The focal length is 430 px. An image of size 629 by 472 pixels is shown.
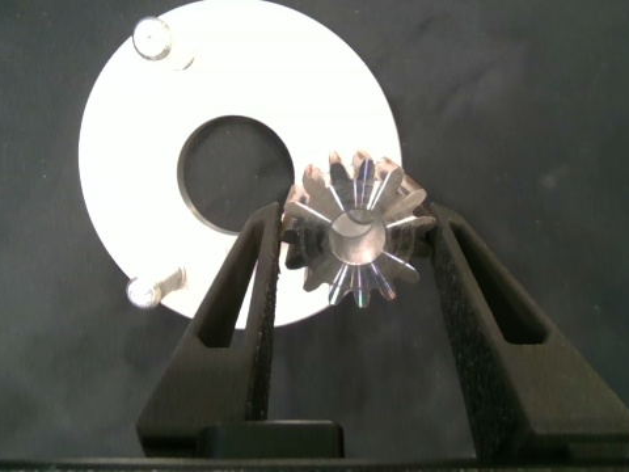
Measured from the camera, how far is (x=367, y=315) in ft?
0.65

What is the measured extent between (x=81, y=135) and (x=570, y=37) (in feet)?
0.67

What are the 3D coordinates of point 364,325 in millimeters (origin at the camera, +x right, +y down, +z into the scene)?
(24, 42, 200)

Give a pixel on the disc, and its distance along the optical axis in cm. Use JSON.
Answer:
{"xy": [125, 156], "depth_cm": 18.3}

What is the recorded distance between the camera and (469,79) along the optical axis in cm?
17.1

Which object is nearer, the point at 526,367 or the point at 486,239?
the point at 526,367

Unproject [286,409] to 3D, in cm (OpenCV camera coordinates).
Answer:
(-1.4, 8.7, 21.3)

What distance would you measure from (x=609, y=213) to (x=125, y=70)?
0.690ft

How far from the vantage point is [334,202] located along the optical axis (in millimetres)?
111

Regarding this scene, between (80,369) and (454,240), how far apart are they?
20.6cm

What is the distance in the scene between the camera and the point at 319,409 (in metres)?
0.21

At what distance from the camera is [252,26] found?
16.6cm

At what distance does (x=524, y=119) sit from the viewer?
0.17m

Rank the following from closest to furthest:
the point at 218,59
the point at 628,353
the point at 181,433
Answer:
the point at 181,433
the point at 218,59
the point at 628,353

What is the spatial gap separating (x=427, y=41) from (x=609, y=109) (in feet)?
0.26

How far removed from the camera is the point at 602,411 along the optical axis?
0.06m

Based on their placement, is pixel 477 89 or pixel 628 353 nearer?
pixel 477 89

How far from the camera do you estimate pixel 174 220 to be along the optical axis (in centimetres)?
18.8
